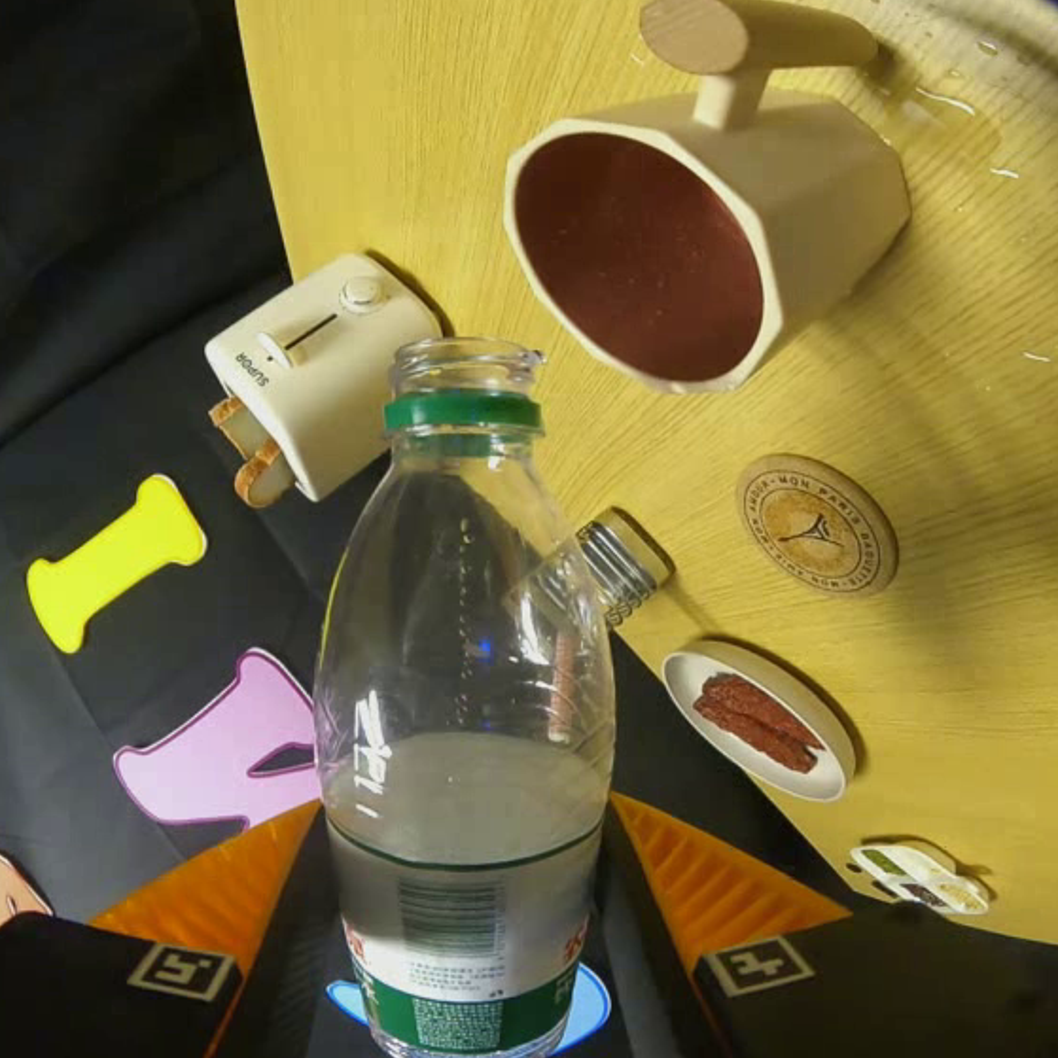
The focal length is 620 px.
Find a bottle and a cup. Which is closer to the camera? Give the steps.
Bottle: pixel (464, 655), depth ≈ 10.3 cm
Cup: pixel (657, 271), depth ≈ 16.3 cm
Comparison: 10.3 < 16.3
Closer to the camera: bottle
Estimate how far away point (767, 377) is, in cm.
25.3
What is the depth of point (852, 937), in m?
0.063
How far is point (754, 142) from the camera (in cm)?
9.2
